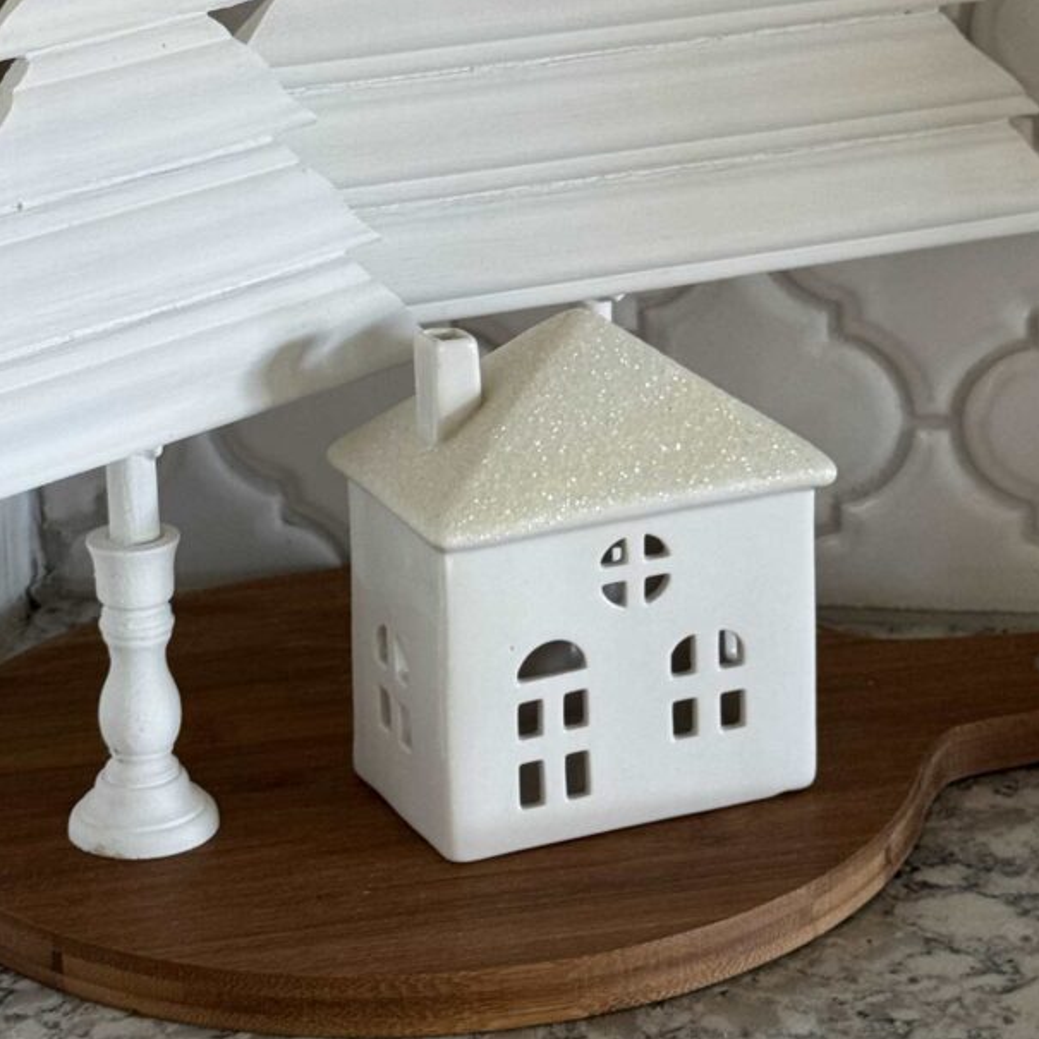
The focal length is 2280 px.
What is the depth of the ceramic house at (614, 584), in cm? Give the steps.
Edges: (583, 306), (583, 838)
Physical span ≈ 16.7 cm
Apparent span = 838 − 306 = 532 px
Depth = focal length × physical span ÷ apparent span = 2280 × 16.7 ÷ 532 = 71.6 cm
